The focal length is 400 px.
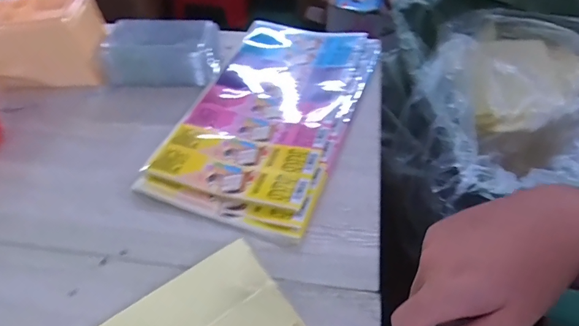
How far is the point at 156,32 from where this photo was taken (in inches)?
20.35

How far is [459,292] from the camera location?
0.247 meters

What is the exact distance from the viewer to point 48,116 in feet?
1.655

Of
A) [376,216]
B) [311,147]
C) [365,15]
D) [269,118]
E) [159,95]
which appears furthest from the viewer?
[365,15]

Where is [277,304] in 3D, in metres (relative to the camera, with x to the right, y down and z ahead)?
(-0.010, 0.117, 0.328)

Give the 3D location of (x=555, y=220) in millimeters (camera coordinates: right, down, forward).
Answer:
(165, 36, 248)

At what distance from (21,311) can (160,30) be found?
1.171 ft

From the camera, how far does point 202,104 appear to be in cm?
49.7

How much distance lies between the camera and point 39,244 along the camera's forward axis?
1.245 ft

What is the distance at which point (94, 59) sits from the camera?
1.723 ft

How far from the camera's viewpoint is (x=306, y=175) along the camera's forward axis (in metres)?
0.403

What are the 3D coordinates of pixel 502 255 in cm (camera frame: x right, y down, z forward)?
(12.9, 5.6, 24.2)

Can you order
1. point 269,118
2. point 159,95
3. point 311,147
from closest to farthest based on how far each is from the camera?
1. point 311,147
2. point 269,118
3. point 159,95

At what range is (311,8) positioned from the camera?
92.49 inches

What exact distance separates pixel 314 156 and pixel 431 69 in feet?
1.043

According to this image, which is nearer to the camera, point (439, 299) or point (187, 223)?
point (439, 299)

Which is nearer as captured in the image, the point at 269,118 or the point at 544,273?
the point at 544,273

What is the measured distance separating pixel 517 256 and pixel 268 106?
33.5 cm

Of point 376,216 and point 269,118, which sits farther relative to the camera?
point 269,118

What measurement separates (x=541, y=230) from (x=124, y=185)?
37.5 cm

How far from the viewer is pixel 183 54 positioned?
51.2 cm

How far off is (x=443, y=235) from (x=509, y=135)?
432mm

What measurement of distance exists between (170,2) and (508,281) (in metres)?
1.834
